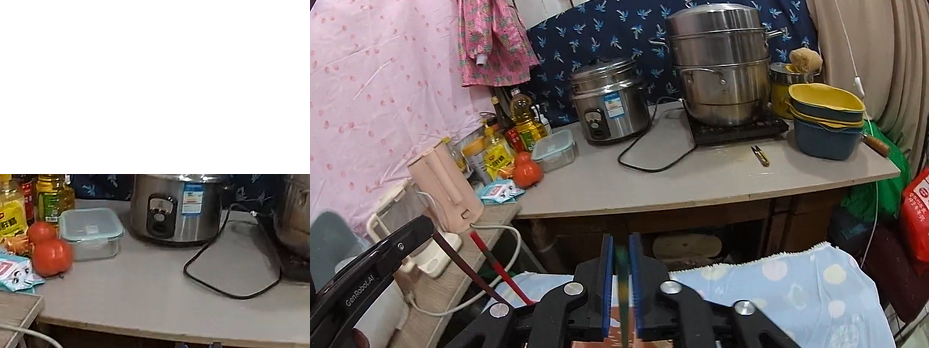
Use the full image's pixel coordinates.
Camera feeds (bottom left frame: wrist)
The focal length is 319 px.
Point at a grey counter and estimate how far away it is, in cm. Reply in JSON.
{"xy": [249, 305], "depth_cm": 61.8}
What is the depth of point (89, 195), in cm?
108.8
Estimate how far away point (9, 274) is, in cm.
54.1
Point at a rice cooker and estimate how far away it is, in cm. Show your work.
Position in the image: (177, 192)
Edge pixels: (132, 186), (222, 198)
Span in the image = sqrt((222 - 132)^2 + (198 - 186)^2) = 91 px
Actual span ≈ 22.6 cm
Depth = focal length * actual span / span in the image = 319 * 22.6 / 91 = 79.2 cm
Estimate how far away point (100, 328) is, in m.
0.53
